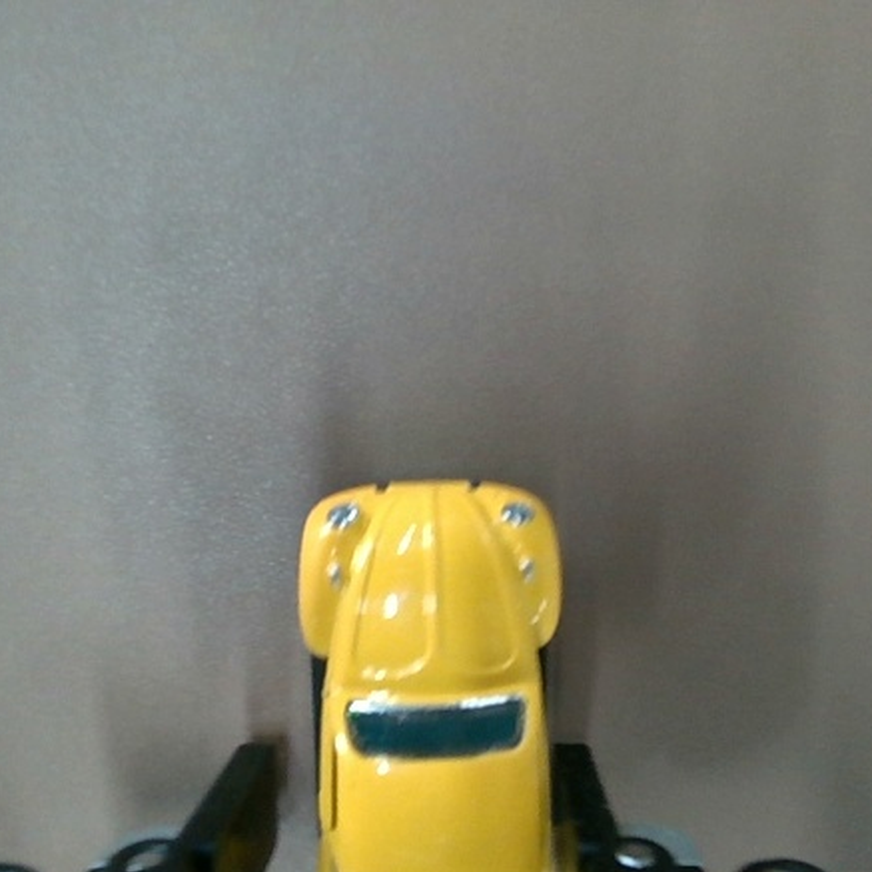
So how far away from us is the yellow beetle car near column 430, row 579 in this picture? In centimetres, please.
Answer: 11.6cm
In the gripper's own coordinates, how far up or down is the yellow beetle car near column 430, row 579 from its approach axis? In centimetres, please.
Answer: up 5.3cm
side-to-side offset of the yellow beetle car near column 430, row 579 from fingertips
In centimetres, please.
Answer: right 0.6cm
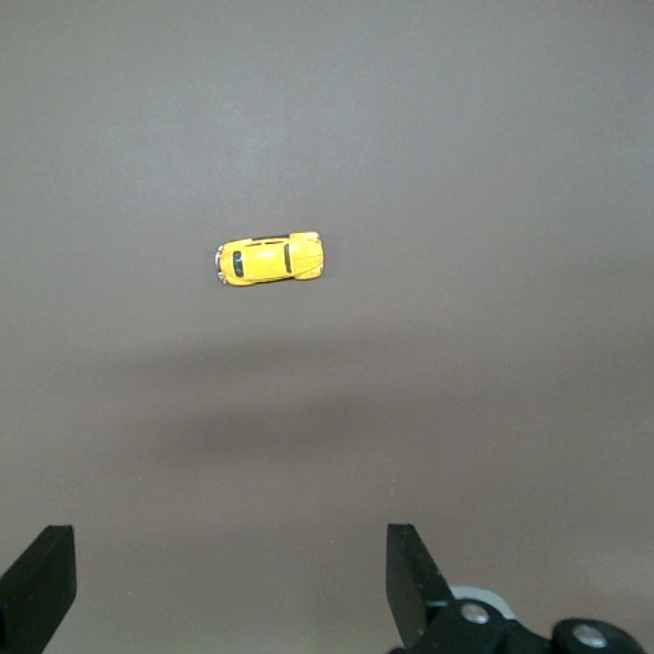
So how far away from us is the yellow beetle car near column 248, row 262 in this picture? In centimetres, please.
Answer: 52.2cm
In the gripper's own coordinates, how far up or down is the yellow beetle car near column 248, row 262 from its approach axis? In centimetres, please.
Answer: up 10.0cm
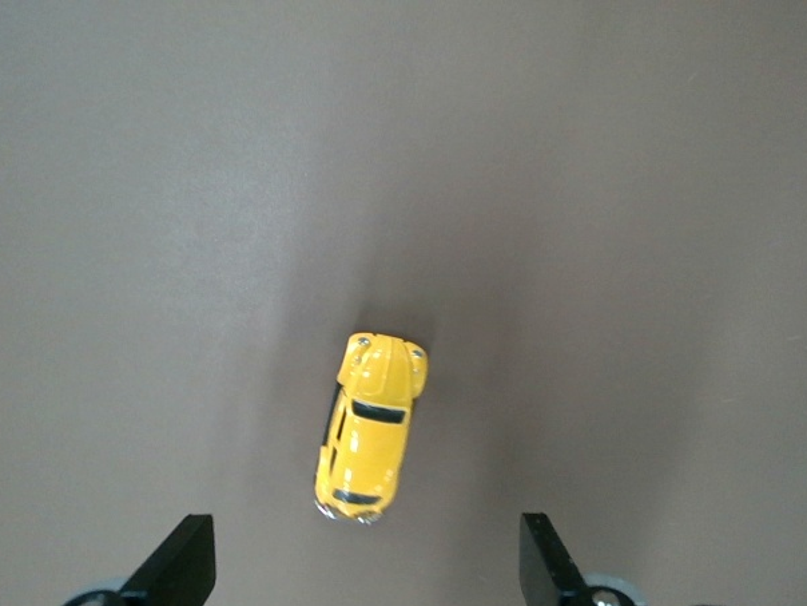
So how far away from us is the yellow beetle car near column 384, row 368 in this picture? In centimetres, please.
Answer: 28.3cm
In the gripper's own coordinates, how far up or down is the yellow beetle car near column 384, row 368 from its approach axis? In centimetres, please.
Answer: up 2.9cm
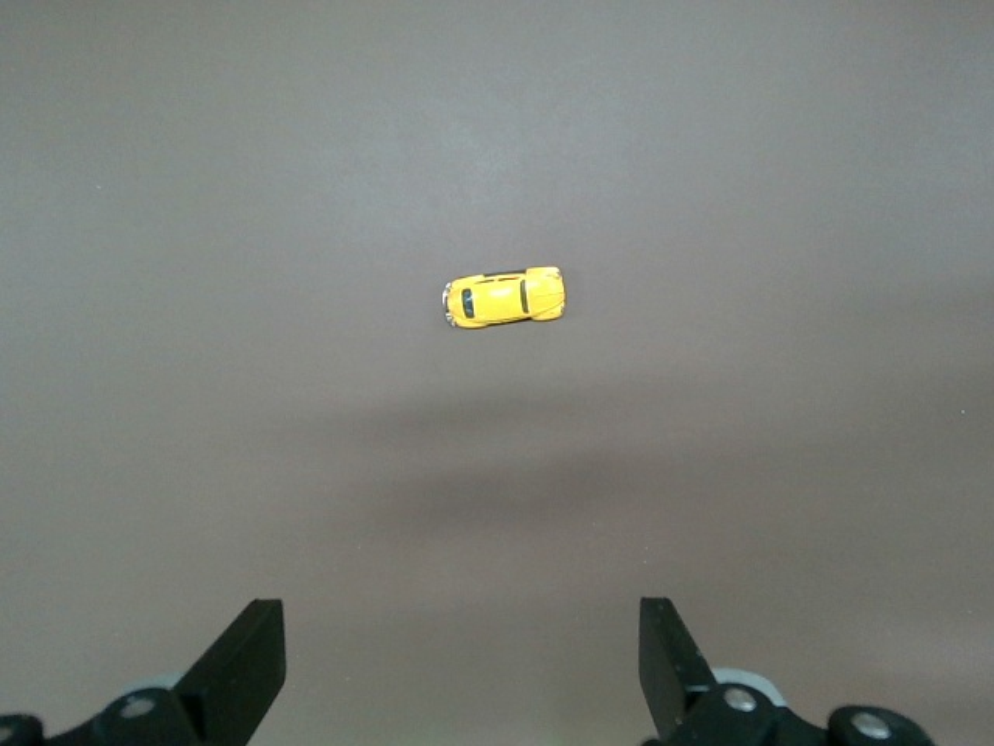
So how far away from us is the yellow beetle car near column 477, row 302 in this picture? In centimetres, please.
Answer: 52.7cm
In the gripper's own coordinates, how far up or down is the yellow beetle car near column 477, row 302 from its approach axis? In centimetres, please.
Answer: up 9.8cm
